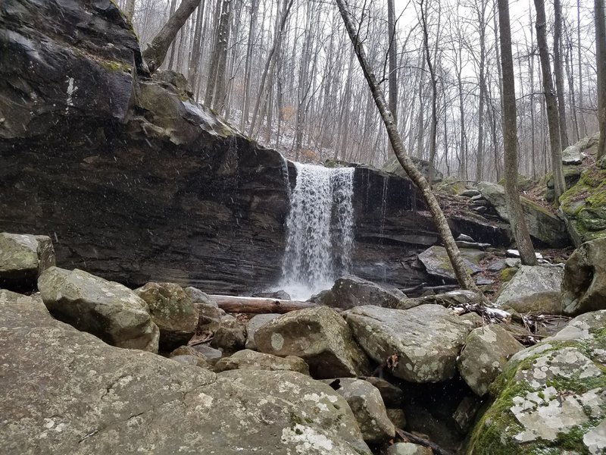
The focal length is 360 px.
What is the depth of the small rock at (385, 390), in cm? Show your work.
Opposite edges: (368, 376), (399, 406)
True span ~ 37.3 cm
Span in the image = sqrt((399 - 368)**2 + (406 - 376)**2) = 43 px
Distance = focal length * true span / span in the image = 360 * 37.3 / 43 = 312.3 cm
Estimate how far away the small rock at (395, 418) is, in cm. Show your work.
Opposite edges: (398, 408), (398, 428)
True span ~ 16.6 cm
Span in the image = 428 - 408 = 20 px
Distance = focal length * true span / span in the image = 360 * 16.6 / 20 = 298.8 cm
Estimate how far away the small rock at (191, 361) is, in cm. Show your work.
Opposite edges: (171, 356), (208, 365)
True span ~ 33.4 cm
Span in the image = sqrt((208 - 171)**2 + (365 - 356)**2) = 38 px
Distance = focal length * true span / span in the image = 360 * 33.4 / 38 = 316.4 cm
